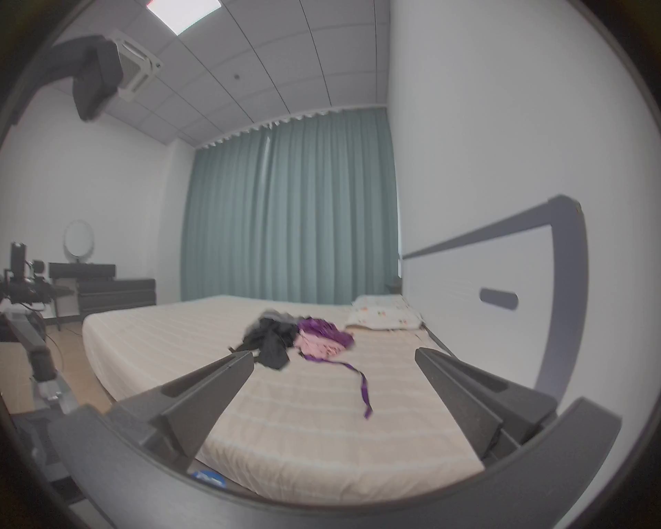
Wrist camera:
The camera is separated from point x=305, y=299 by 2.039 m.
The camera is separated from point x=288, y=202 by 2.102 m.
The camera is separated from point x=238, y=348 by 0.625 m.
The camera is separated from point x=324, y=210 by 2.013 m.
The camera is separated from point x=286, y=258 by 2.095 m.
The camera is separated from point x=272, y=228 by 2.139 m.
